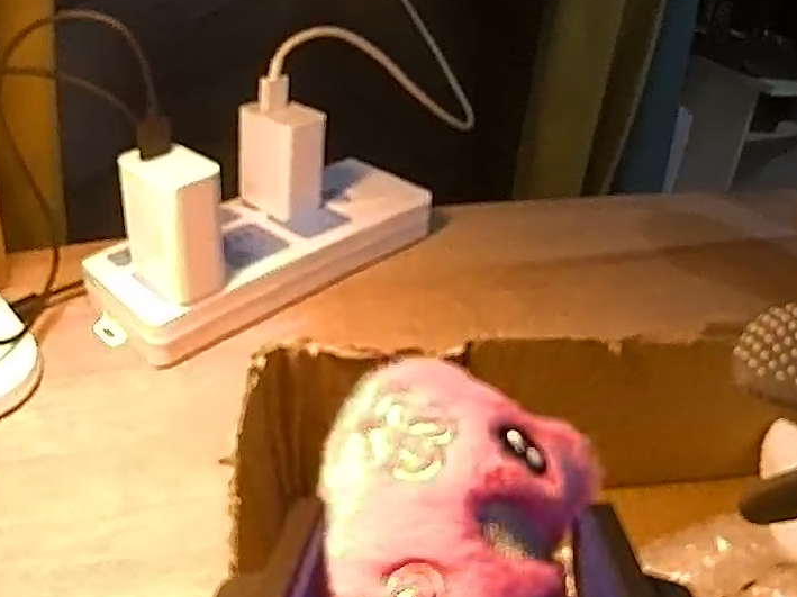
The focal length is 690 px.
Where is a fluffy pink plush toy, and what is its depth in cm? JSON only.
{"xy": [442, 580], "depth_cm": 9.8}
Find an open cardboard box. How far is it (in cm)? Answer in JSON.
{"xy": [567, 398], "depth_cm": 22.7}
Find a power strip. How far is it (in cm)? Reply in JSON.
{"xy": [253, 264], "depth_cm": 31.0}
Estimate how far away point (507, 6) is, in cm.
83.9
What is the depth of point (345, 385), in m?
0.207
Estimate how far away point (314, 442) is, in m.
0.218
